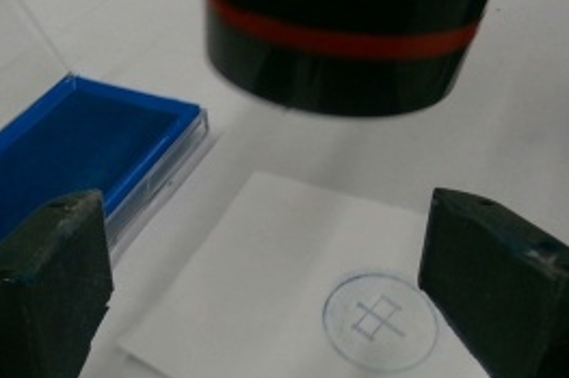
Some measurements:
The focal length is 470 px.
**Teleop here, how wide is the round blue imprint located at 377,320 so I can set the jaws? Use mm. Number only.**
39

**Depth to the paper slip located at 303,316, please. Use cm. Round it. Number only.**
17

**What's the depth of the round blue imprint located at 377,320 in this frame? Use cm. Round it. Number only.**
17

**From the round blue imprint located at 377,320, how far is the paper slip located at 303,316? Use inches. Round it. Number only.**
1

